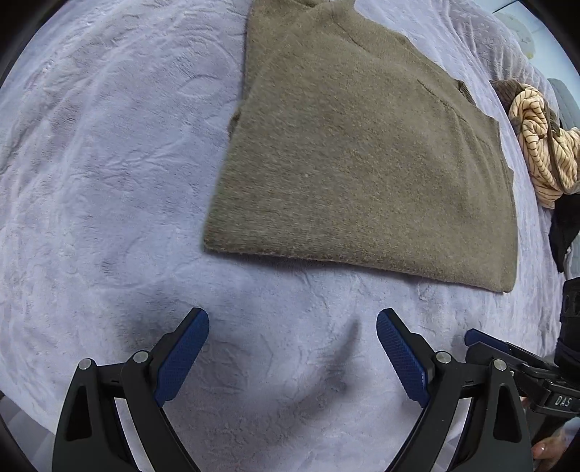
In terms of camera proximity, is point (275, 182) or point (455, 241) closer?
point (275, 182)

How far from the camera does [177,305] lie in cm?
13.8

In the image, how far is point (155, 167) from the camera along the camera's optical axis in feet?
0.44

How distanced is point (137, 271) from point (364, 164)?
0.584 ft

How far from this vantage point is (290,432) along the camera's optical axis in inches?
6.22

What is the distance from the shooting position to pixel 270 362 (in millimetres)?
156

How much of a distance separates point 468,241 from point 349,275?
150mm

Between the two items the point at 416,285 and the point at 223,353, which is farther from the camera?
the point at 416,285

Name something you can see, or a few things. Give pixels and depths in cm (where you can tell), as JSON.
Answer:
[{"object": "cream striped garment", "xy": [544, 145]}, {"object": "olive-brown knit sweater", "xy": [362, 163], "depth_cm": 14.6}, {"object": "lavender bedspread", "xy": [90, 181]}]

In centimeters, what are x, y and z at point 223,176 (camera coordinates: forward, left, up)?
(12.3, 3.9, 4.2)

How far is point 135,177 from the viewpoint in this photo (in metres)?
0.13

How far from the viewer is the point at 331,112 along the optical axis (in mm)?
138

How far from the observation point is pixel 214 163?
5.78 inches

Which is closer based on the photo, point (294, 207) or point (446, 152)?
point (294, 207)

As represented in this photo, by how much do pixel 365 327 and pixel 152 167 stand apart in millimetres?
212

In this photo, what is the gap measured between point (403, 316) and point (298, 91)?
0.21m

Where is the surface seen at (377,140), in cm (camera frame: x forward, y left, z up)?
(14.9, -6.6, 8.2)

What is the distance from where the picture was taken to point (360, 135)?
5.70 inches
